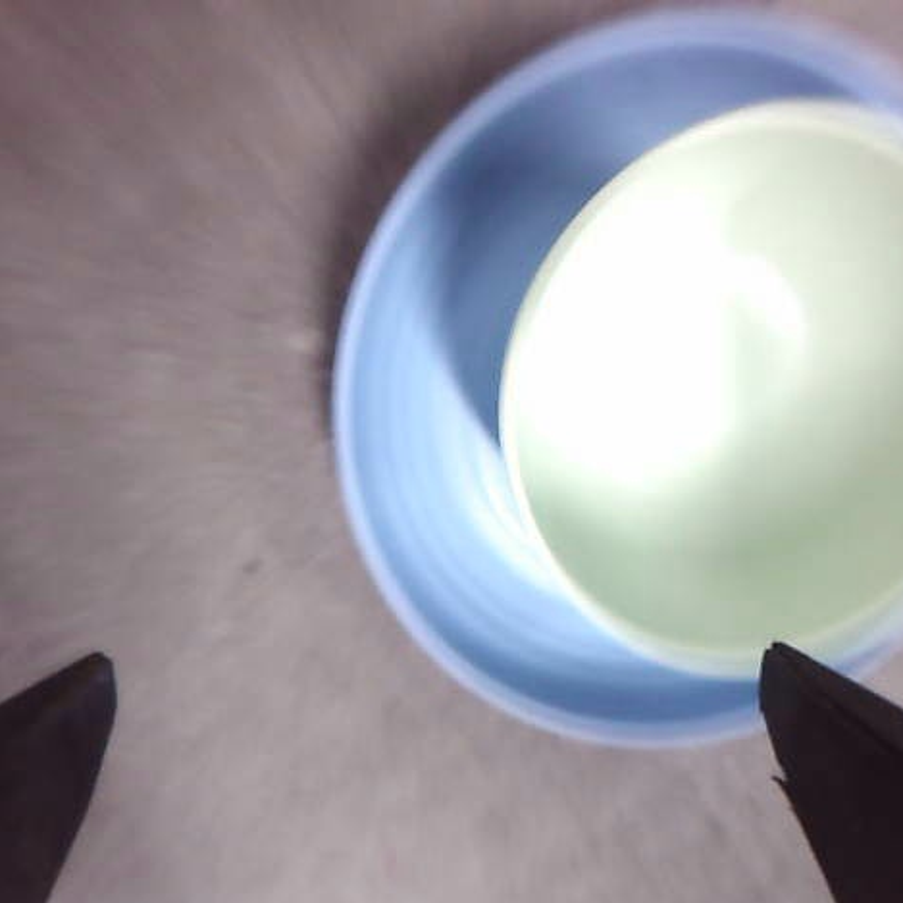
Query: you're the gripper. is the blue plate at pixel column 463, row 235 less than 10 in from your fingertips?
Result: yes
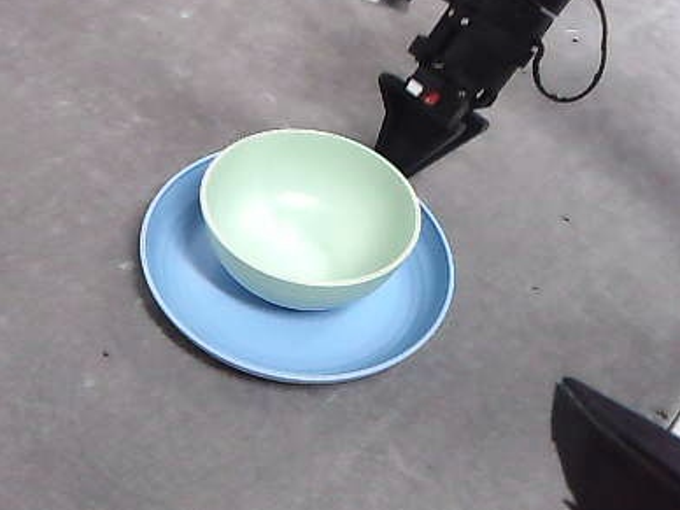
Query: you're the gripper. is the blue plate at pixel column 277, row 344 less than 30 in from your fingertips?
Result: yes
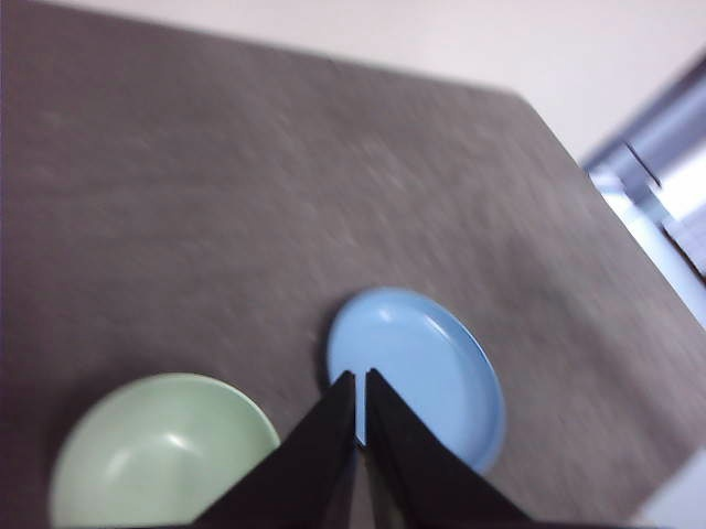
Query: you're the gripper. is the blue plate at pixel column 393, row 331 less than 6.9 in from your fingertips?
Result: no
